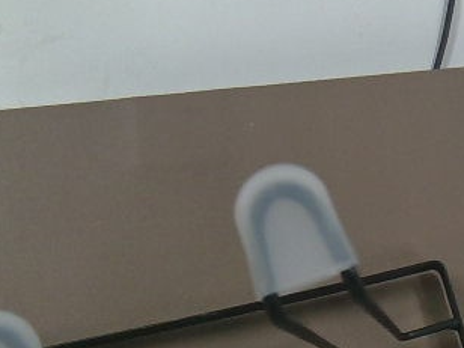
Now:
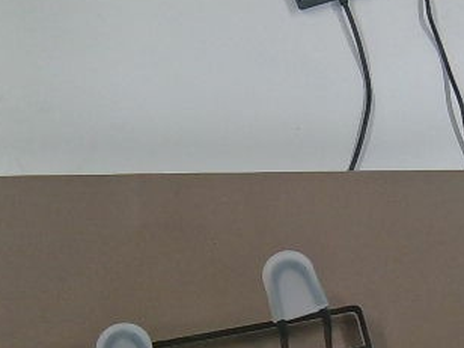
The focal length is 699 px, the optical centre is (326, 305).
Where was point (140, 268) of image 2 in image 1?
[141, 224]
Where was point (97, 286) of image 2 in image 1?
[86, 251]
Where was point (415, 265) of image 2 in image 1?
out of view
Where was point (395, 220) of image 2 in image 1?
out of view
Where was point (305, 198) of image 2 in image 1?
[360, 112]
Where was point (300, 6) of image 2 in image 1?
out of view
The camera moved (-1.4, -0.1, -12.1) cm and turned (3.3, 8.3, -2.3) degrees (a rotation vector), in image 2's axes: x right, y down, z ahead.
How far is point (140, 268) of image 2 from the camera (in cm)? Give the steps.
In image 1: (141, 224)
Lens distortion: small
Corrected for the turn = (141, 224) rotated by (-3.3, -8.3, 2.3) degrees = (32, 252)
Shift in x = 32 - 140 = -108 px
Pixels from centre = 32 - 326 = -294 px
Depth = (focal length * move right - pixels from centre * move ahead) / shift = (699 * (-1.4) - (-294) * (-12.1)) / (-108) = (-978.6 - 3557.4) / (-108) = -4536 / (-108) = 42.0 cm
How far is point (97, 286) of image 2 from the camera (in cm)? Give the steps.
In image 1: (86, 251)
Lens distortion: small
Corrected for the turn = (86, 251) rotated by (-3.3, -8.3, 2.3) degrees = (-31, 277)
Shift in x = -31 - 97 = -128 px
Pixels from centre = -31 - 326 = -357 px
Depth = (focal length * move right - pixels from centre * move ahead) / shift = (699 * (-1.4) - (-357) * (-12.1)) / (-128) = (-978.6 - 4319.7) / (-128) = -5298.3 / (-128) = 41.4 cm
